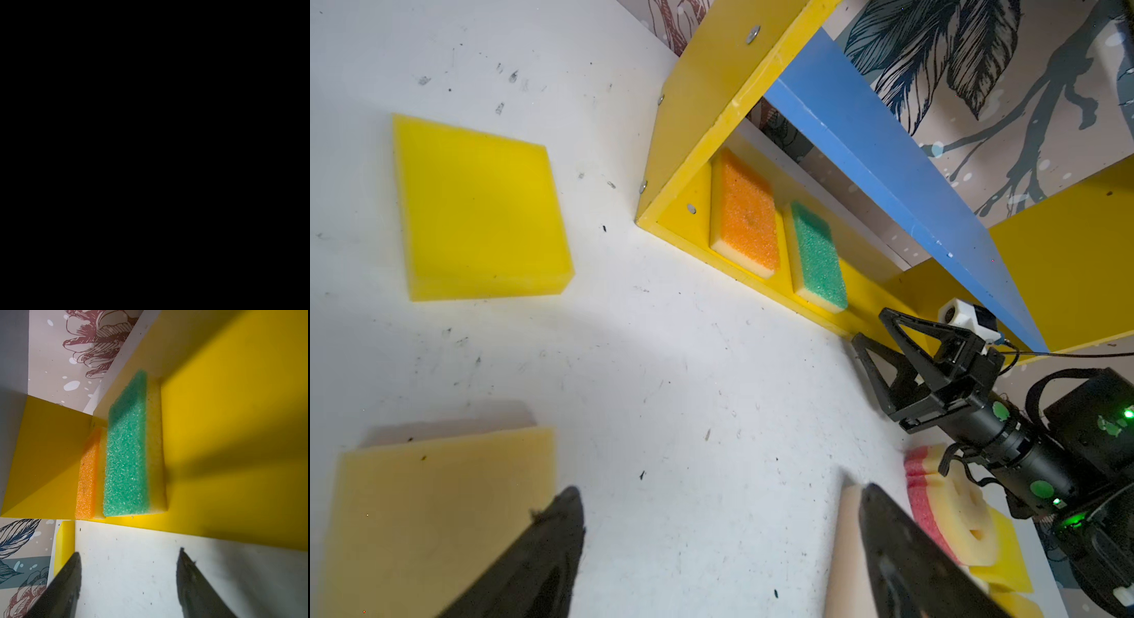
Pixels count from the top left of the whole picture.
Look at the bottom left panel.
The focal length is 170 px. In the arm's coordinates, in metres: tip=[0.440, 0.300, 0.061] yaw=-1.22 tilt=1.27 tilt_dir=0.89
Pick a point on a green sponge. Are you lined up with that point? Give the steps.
Green sponge: at (127, 449)
Going straight down, the gripper lands at: (175, 559)
Offset right in the image ~ -0.014 m
Offset up in the image ~ 0.078 m
Image right, in the arm's axes = (cos(yaw), sin(yaw)) = (cos(-1.22), sin(-1.22)) = (0.344, -0.939)
Image up, in the arm's axes = (-sin(yaw), cos(yaw)) = (0.939, 0.344)
Move = offset right * image right + offset up * image up = -0.014 * (0.344, -0.939) + 0.078 * (0.939, 0.344) = (0.068, 0.040) m
New position = tip + move = (0.440, 0.300) + (0.068, 0.040) = (0.508, 0.340) m
Length of the move = sqrt(0.068**2 + 0.040**2) = 0.079 m
Lined up (within 0.02 m)? 0.079 >= 0.02, so no
